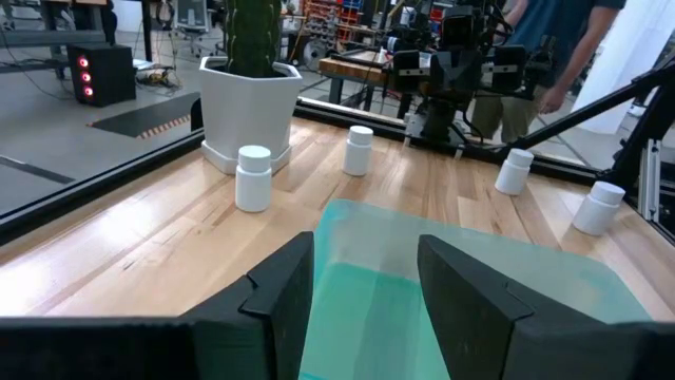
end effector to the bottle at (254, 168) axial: 27.6 cm.
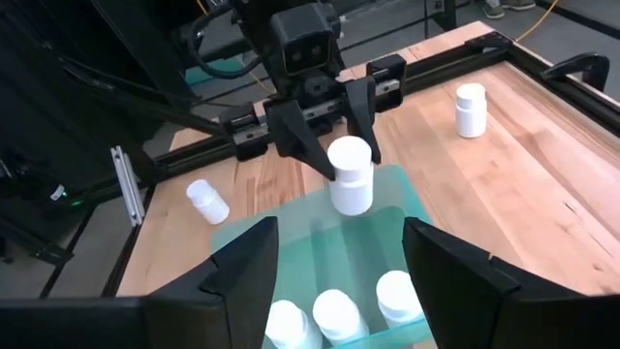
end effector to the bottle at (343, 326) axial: 11.1 cm.
